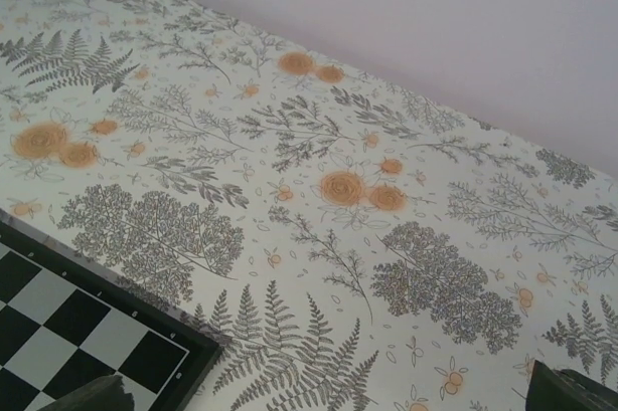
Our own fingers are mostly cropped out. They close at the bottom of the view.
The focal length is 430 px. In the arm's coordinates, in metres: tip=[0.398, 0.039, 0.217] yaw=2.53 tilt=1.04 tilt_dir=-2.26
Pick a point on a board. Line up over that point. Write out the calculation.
Board: pixel (21, 327)
Where the gripper would land: below the image
Gap right in the image: about -0.191 m
Gap up in the image: about 0.087 m
Image right, in the arm's axes = (cos(yaw), sin(yaw)) = (cos(2.53), sin(2.53)) = (-0.819, 0.574)
Image up, in the arm's axes = (-sin(yaw), cos(yaw)) = (-0.574, -0.819)
Move = gap right * image right + gap up * image up = -0.191 * (-0.819, 0.574) + 0.087 * (-0.574, -0.819) = (0.106, -0.181) m
New position = tip + move = (0.398, 0.039) + (0.106, -0.181) = (0.504, -0.142) m
Length of the move = sqrt(0.106^2 + (-0.181)^2) = 0.210 m
Lined up before the move (within 0.02 m)? 0.210 >= 0.02, so no
